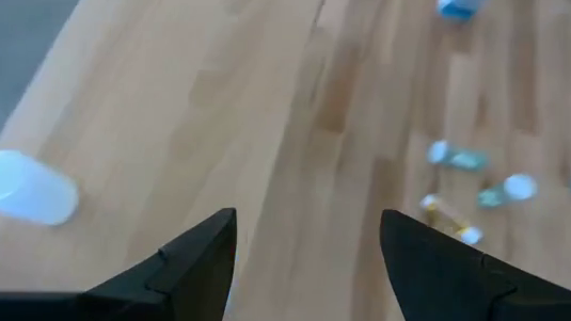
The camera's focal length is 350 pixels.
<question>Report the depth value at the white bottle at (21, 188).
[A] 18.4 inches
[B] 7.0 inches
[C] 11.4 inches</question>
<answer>[B]</answer>
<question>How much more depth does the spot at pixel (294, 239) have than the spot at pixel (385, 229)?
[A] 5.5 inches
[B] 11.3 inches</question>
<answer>[B]</answer>
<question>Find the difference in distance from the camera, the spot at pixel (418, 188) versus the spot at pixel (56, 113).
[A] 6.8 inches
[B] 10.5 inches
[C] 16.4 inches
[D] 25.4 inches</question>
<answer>[A]</answer>
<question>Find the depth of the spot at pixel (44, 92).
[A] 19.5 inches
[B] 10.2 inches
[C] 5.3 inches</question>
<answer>[B]</answer>
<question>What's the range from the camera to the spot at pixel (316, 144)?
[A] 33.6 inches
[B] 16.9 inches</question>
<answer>[B]</answer>
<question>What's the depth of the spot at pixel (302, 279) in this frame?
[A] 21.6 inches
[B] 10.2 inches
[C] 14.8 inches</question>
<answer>[C]</answer>
